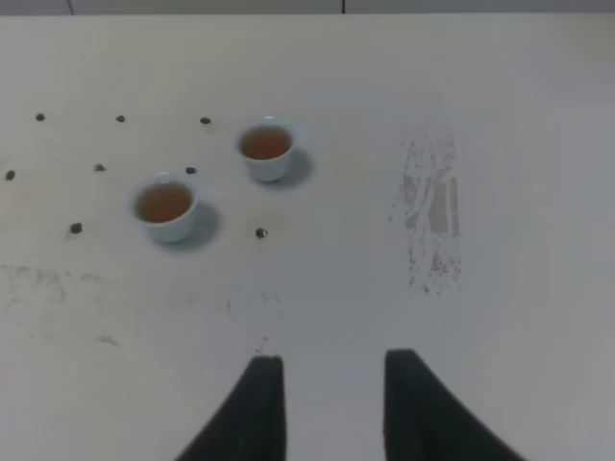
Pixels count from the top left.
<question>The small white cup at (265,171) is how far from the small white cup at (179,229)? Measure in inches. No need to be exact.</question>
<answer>Around 4 inches, point to point.</answer>
